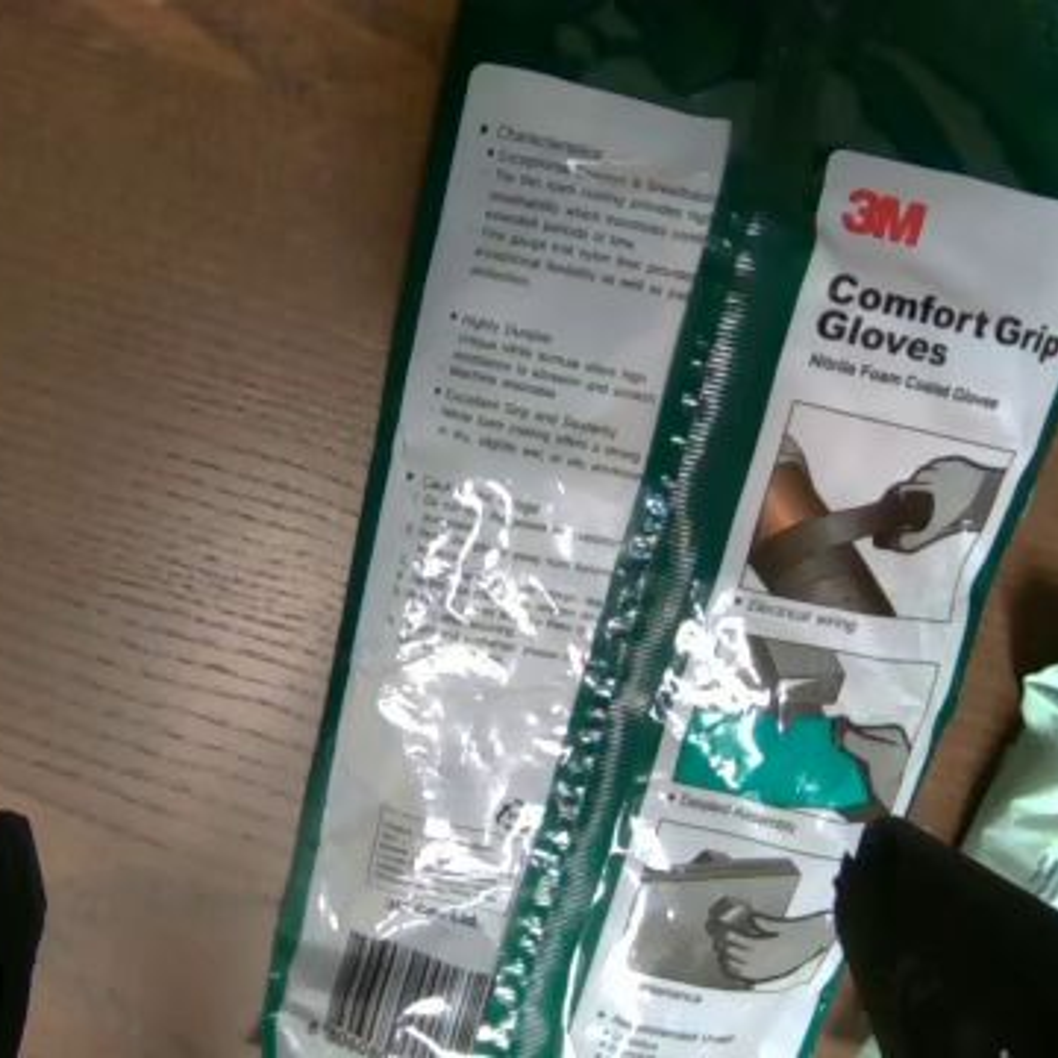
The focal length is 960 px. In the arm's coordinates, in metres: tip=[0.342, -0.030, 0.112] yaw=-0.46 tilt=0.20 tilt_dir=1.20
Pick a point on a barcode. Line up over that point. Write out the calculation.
Barcode: at (404, 1000)
Where the gripper would land: (440, 560)
Gap right in the picture ~ -0.008 m
Gap up in the picture ~ -0.111 m
Picture right, in the arm's axes = (cos(yaw), sin(yaw)) = (cos(-0.46), sin(-0.46)) = (0.896, -0.444)
Picture up, in the arm's axes = (-sin(yaw), cos(yaw)) = (0.444, 0.896)
Move = gap right * picture right + gap up * picture up = -0.008 * (0.896, -0.444) + (-0.111) * (0.444, 0.896) = (-0.056, -0.096) m
New position = tip + move = (0.342, -0.030) + (-0.056, -0.096) = (0.286, -0.126) m
Length of the move = sqrt((-0.056)**2 + (-0.096)**2) = 0.111 m
Lined up before the move (within 0.02 m)? 0.111 >= 0.02, so no
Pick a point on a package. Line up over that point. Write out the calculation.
Package: at (789, 207)
Where the gripper would land: (440, 560)
Gap right in the picture ~ 0.066 m
Gap up in the picture ~ 0.070 m
Picture right, in the arm's axes = (cos(yaw), sin(yaw)) = (cos(-0.46), sin(-0.46)) = (0.896, -0.444)
Picture up, in the arm's axes = (-sin(yaw), cos(yaw)) = (0.444, 0.896)
Move = gap right * picture right + gap up * picture up = 0.066 * (0.896, -0.444) + 0.070 * (0.444, 0.896) = (0.090, 0.033) m
New position = tip + move = (0.342, -0.030) + (0.090, 0.033) = (0.432, 0.003) m
Length of the move = sqrt(0.090**2 + 0.033**2) = 0.096 m
Lined up before the move (within 0.02 m)? 0.096 >= 0.02, so no
